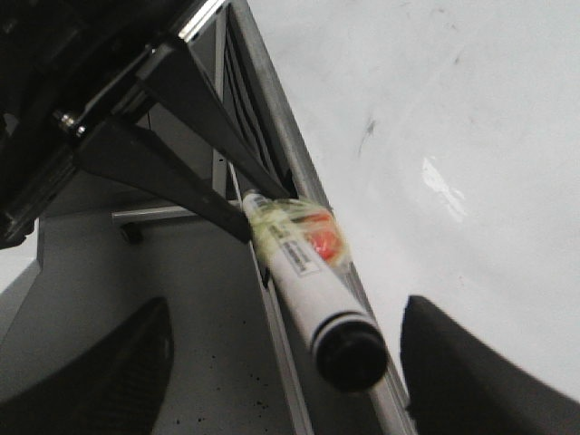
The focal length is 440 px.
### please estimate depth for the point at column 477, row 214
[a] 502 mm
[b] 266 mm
[b] 266 mm

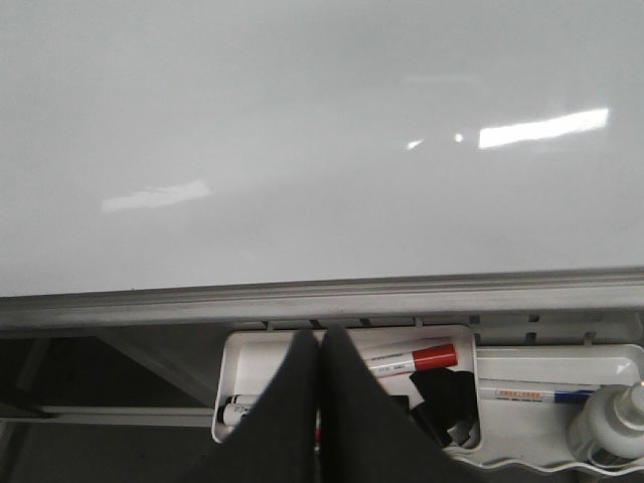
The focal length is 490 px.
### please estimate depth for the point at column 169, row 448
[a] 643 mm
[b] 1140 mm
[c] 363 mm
[b] 1140 mm

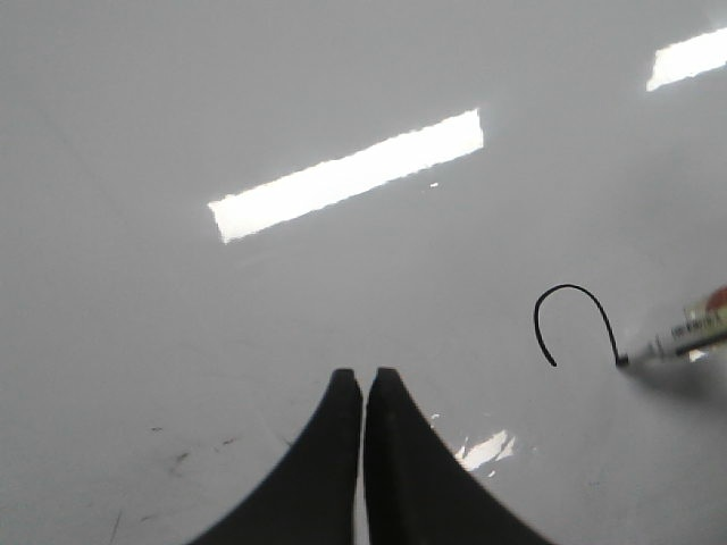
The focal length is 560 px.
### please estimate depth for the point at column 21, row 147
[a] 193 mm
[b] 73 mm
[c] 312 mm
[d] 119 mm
[c] 312 mm

